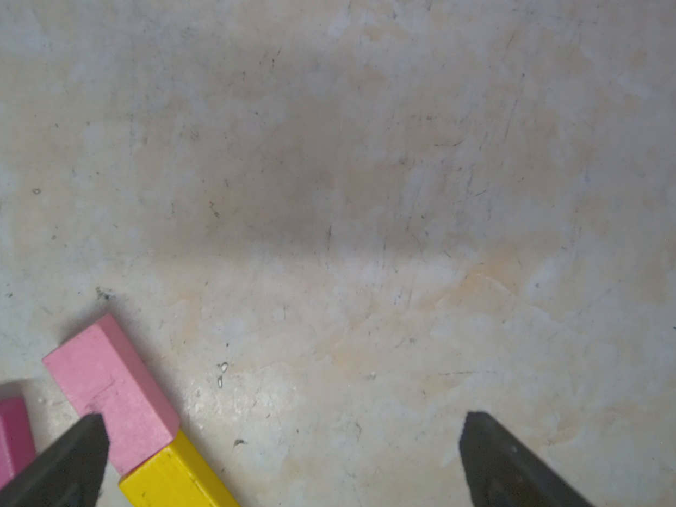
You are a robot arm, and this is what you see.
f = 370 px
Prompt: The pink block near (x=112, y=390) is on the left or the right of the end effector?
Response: left

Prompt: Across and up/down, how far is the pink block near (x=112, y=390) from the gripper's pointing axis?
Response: 3.0 inches to the left and 1.9 inches down

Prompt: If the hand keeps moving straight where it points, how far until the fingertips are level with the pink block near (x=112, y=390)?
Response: 1.7 inches

